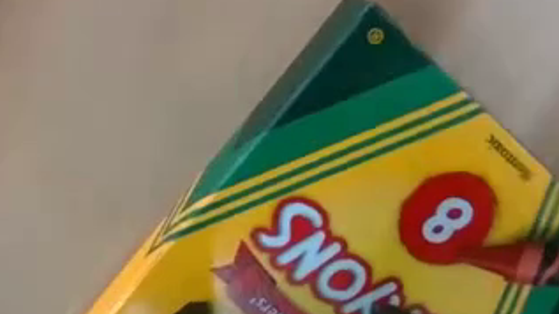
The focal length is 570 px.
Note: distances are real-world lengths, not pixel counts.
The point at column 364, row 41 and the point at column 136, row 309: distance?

5.7 cm.

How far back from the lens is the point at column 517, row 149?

9.4 cm.

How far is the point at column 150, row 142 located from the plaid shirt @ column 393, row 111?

Not found.

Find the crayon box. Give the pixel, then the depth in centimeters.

column 378, row 239, 9.6 cm

